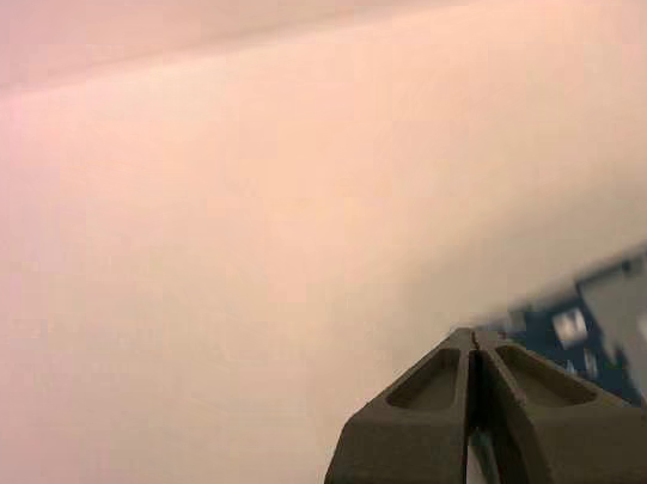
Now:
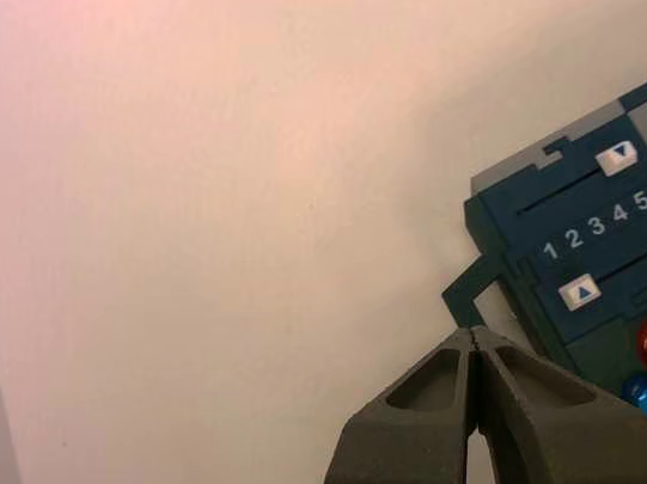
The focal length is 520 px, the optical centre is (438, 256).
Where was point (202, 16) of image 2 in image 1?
[228, 173]
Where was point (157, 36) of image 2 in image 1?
[185, 185]
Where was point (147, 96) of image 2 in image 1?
[166, 233]
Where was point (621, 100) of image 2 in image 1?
[573, 280]
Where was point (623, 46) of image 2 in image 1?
[578, 233]
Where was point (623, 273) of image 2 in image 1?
hidden
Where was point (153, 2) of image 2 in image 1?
[188, 158]
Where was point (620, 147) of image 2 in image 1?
[571, 313]
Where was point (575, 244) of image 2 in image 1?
hidden
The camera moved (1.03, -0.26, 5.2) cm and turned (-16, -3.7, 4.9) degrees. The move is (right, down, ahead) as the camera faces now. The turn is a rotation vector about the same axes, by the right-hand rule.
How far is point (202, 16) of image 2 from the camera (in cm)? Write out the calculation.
Match in image 1: (228, 173)
Lens distortion: small
Corrected for the turn = (228, 173) rotated by (16, 3.7, -4.9) degrees = (238, 36)
Shift in x = 238 - 202 = 36 px
Pixels from centre = 238 - 438 = -200 px
Depth = (focal length × move right - pixels from centre × move ahead) / shift = (520 × 1.03 - (-200) × 5.2) / 36 = (535.6 - (-1040)) / 36 = 1575.6 / 36 = 43.8 cm
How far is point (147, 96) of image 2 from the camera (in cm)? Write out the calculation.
Match in image 1: (166, 233)
Lens distortion: small
Corrected for the turn = (166, 233) rotated by (16, 3.7, -4.9) degrees = (189, 108)
Shift in x = 189 - 147 = 42 px
Pixels from centre = 189 - 438 = -249 px
Depth = (focal length × move right - pixels from centre × move ahead) / shift = (520 × 1.03 - (-249) × 5.2) / 42 = (535.6 - (-1294.8)) / 42 = 1830.4 / 42 = 43.6 cm
